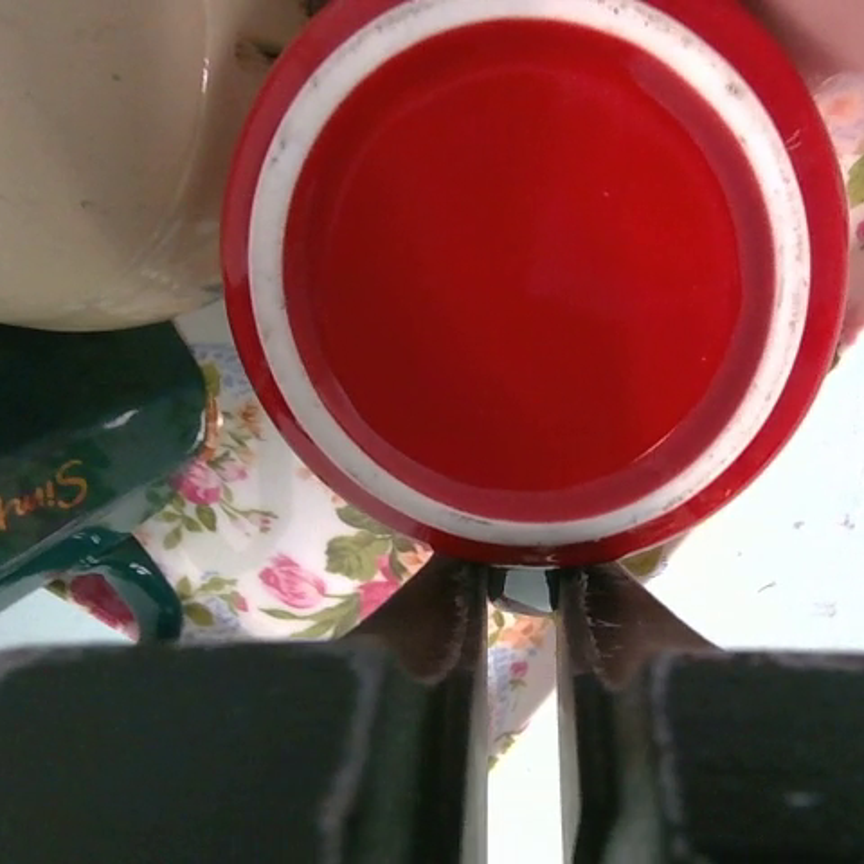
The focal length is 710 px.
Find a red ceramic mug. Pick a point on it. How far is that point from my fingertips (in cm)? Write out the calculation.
Where the fingertips would meet: at (530, 521), depth ≈ 14.9 cm
Red ceramic mug: at (535, 233), depth ≈ 9.8 cm
Forward = object depth - fingertip depth = 9.8 - 14.9 = -5.1 cm
Right of the fingertips ≈ 0.1 cm
Down from the fingertips ≈ -4.6 cm
Total distance = √(forward² + right² + down²) = √((-5.1)² + 0.1² + (-4.6)²) = 6.9 cm
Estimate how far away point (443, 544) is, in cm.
10.5
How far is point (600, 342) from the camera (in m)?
0.10
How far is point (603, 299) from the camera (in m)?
0.10
